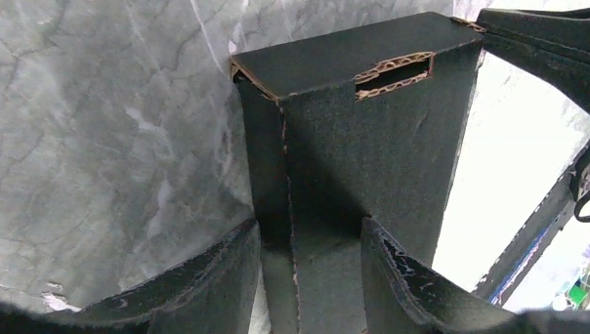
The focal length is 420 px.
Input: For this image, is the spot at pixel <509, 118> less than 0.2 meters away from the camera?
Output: No.
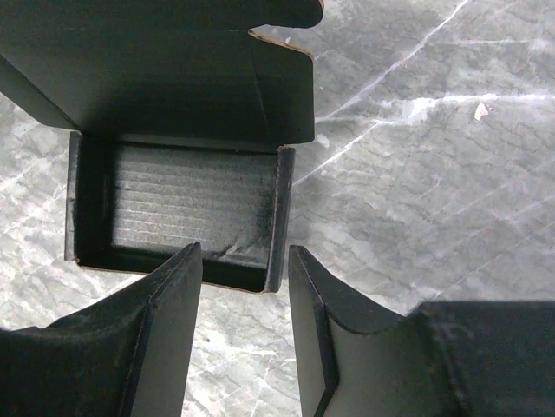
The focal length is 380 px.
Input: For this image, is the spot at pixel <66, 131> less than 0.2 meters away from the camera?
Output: No.
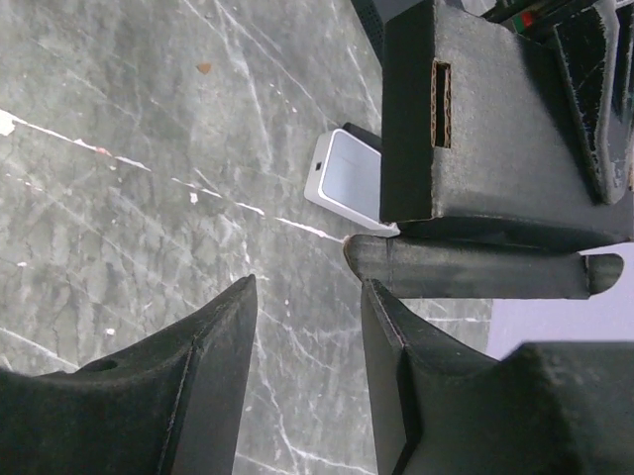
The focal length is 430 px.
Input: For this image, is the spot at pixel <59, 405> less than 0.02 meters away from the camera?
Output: No.
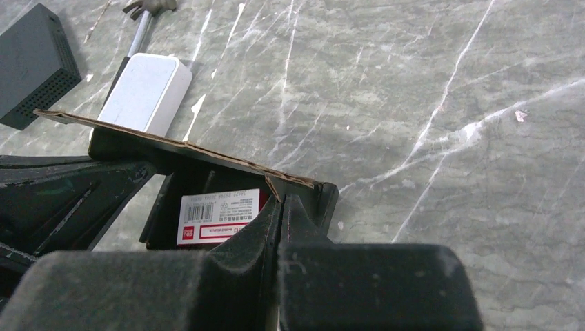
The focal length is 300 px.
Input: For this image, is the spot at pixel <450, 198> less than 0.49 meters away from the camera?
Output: Yes.
